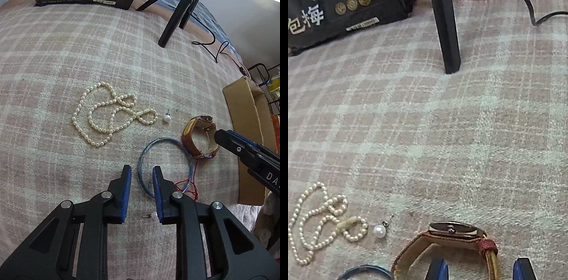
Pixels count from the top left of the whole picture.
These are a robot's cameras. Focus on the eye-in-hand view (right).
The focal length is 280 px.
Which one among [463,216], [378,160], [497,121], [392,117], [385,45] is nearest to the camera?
[463,216]

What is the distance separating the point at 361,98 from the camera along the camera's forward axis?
25.7 centimetres

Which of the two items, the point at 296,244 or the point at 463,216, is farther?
the point at 296,244

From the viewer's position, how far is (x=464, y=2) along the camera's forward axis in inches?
11.24

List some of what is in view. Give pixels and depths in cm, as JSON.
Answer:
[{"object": "brown-strap watch", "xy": [461, 269], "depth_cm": 14.2}, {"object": "black tripod leg", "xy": [445, 7], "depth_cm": 21.5}]

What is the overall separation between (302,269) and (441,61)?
20.8 centimetres

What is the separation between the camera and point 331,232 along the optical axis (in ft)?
0.627

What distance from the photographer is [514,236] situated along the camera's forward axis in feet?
0.459

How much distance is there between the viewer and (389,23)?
0.323 metres

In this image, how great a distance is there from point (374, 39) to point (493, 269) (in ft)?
0.915

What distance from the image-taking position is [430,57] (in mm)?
254

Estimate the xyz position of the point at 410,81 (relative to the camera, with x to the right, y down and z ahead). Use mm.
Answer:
(-17, -52, 244)

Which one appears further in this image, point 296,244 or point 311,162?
point 311,162

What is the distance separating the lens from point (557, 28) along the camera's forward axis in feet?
0.715

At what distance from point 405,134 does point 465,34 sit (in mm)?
118

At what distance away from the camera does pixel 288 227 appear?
0.212m

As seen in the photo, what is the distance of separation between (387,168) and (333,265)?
80 mm

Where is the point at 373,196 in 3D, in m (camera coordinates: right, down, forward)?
(-0.039, 0.038, 0.191)
